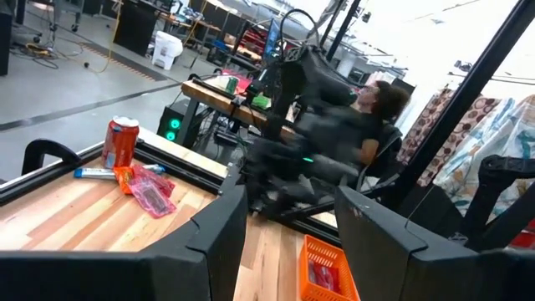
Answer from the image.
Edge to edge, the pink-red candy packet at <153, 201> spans 2.2 in.
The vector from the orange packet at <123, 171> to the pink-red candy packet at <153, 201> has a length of 4.1 in.
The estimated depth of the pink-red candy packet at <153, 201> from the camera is 24.0 in.
